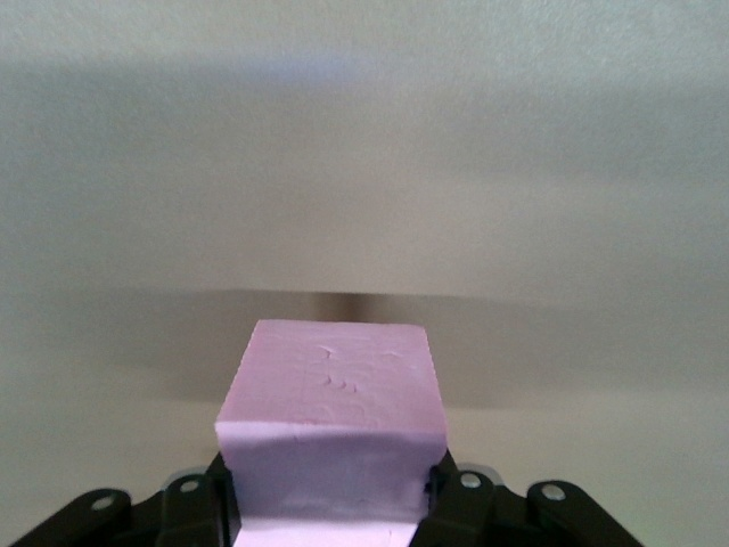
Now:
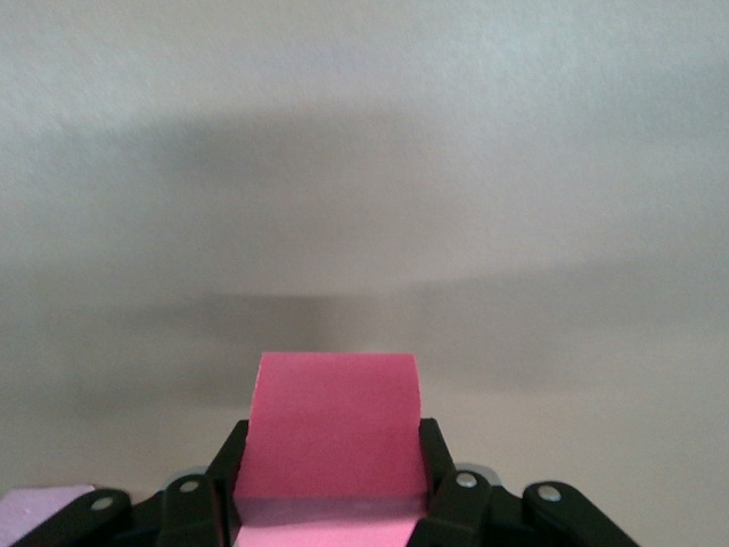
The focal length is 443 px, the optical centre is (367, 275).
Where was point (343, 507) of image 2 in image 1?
moved
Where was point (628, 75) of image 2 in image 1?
out of view
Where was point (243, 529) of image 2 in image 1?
moved
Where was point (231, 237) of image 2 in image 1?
out of view
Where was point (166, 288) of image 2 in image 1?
out of view
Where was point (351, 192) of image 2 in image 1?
out of view
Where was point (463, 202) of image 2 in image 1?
out of view
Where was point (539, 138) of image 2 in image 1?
out of view
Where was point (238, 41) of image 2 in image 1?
out of view
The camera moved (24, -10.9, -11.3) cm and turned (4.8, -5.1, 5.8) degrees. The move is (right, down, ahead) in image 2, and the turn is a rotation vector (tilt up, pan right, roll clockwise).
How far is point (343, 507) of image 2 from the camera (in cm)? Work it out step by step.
Match in image 1: it moved, so can't triangulate
Estimated depth: about 12.0 cm
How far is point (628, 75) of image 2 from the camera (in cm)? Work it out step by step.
Match in image 1: out of view, so can't triangulate
Estimated depth: about 21.1 cm
